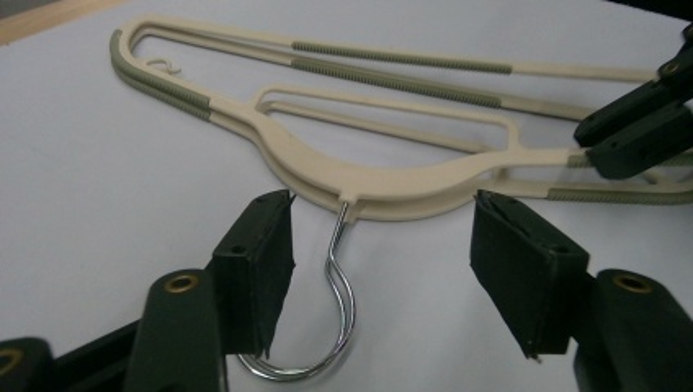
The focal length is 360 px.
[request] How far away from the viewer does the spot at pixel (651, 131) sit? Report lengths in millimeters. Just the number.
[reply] 150
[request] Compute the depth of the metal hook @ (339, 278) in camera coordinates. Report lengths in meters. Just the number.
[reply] 0.158
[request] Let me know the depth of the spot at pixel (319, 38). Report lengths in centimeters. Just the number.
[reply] 28.0
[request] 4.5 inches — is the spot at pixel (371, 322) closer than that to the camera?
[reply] no
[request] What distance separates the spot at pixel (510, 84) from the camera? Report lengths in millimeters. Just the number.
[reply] 251
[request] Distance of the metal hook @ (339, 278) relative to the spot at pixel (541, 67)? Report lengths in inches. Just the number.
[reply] 8.4
